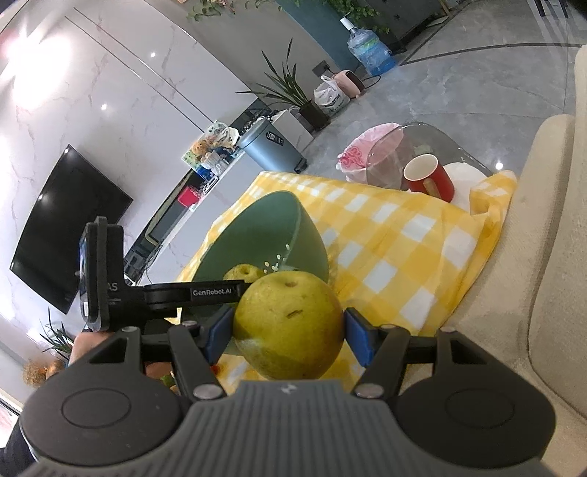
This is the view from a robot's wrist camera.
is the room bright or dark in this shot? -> bright
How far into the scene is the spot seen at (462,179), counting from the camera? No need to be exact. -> 50 cm
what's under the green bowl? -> a yellow and white checkered tablecloth
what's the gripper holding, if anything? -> a round yellow-green fruit
